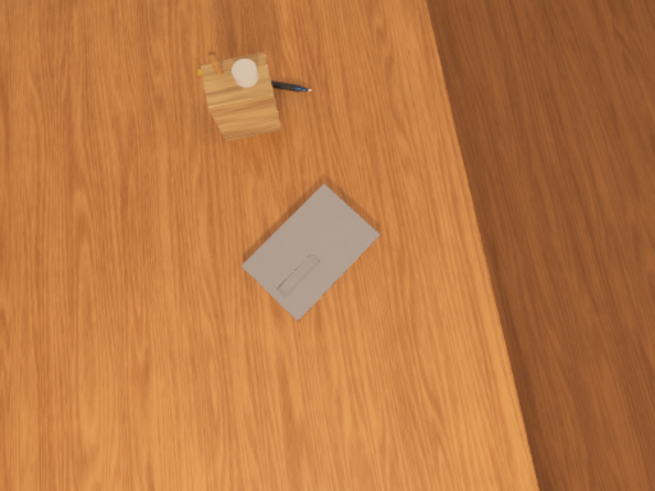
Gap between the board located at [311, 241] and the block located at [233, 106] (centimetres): 8 centimetres
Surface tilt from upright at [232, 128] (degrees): 0°
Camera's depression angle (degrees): 79°
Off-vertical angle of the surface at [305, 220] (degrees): 90°
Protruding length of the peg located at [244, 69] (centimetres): 1 centimetre
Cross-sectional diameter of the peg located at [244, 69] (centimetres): 2 centimetres
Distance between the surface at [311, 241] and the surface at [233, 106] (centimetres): 15 centimetres
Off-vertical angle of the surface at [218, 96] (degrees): 90°
